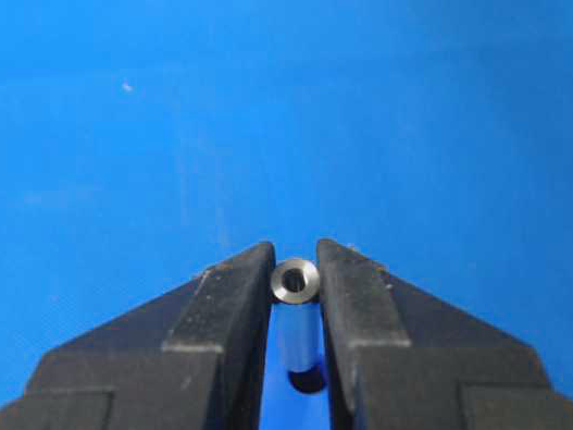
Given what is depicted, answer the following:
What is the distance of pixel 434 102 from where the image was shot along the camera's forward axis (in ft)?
1.074

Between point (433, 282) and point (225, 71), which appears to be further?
point (225, 71)

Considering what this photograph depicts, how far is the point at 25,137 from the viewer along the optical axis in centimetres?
30.6

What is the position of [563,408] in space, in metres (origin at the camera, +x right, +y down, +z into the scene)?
(0.029, 0.020, 0.074)

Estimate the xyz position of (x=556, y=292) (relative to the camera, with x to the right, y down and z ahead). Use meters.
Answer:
(0.105, 0.030, 0.273)

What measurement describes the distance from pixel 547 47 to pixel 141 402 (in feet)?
1.079

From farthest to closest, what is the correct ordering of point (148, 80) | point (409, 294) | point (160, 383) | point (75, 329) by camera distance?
point (148, 80) → point (75, 329) → point (409, 294) → point (160, 383)

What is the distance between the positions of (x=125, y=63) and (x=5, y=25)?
64 mm

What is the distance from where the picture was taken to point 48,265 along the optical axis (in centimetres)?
27.1

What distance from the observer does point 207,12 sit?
1.167 ft

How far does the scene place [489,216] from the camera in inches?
11.51

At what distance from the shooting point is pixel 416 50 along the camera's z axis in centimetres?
34.6

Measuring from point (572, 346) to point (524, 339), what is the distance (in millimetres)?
18

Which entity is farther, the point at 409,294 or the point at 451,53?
the point at 451,53

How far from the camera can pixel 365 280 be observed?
0.118 m

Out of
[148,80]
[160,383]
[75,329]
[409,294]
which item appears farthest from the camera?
[148,80]

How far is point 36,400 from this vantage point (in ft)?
0.248

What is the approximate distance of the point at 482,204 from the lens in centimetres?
29.6

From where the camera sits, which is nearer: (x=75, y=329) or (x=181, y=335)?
(x=181, y=335)

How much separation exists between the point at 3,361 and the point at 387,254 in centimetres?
14.8

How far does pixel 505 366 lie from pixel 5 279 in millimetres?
227

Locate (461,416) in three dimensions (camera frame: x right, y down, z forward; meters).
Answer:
(0.018, 0.021, 0.074)

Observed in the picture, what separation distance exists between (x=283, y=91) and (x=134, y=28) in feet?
0.270
